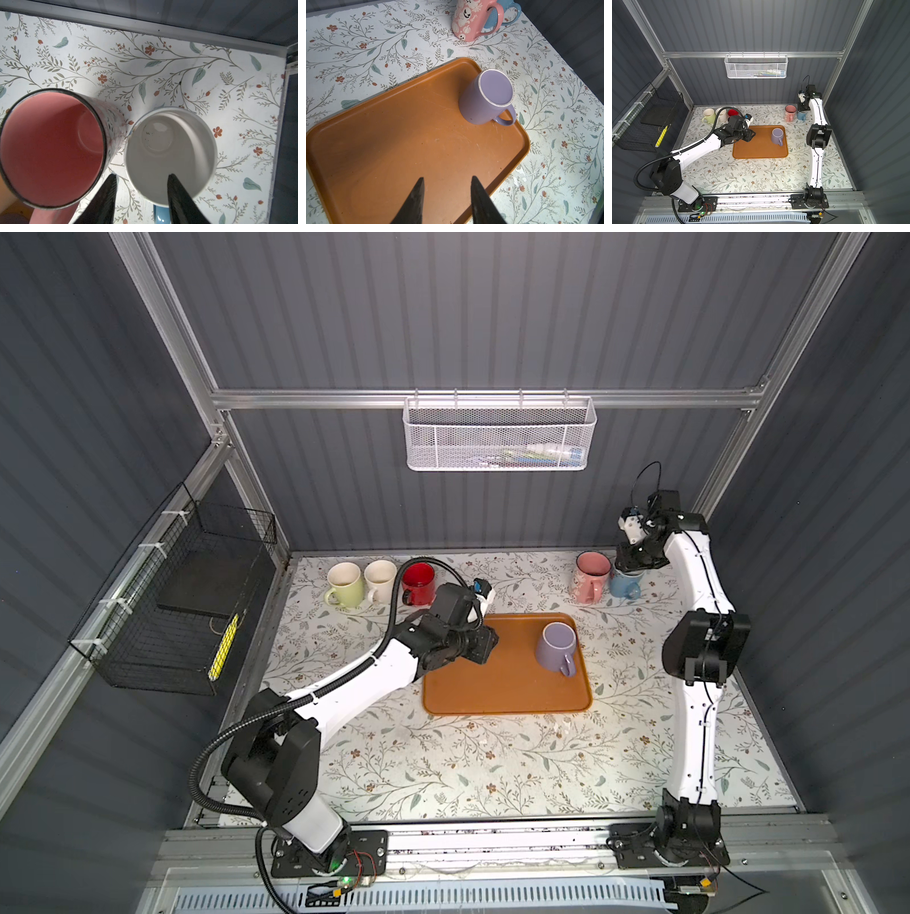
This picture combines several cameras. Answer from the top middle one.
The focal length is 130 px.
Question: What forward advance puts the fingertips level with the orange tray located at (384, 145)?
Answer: 12.2 centimeters.

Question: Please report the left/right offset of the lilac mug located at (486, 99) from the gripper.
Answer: Right by 6.9 centimeters.

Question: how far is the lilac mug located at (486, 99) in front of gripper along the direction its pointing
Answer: 13.5 centimeters.

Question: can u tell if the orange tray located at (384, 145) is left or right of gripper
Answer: Left.

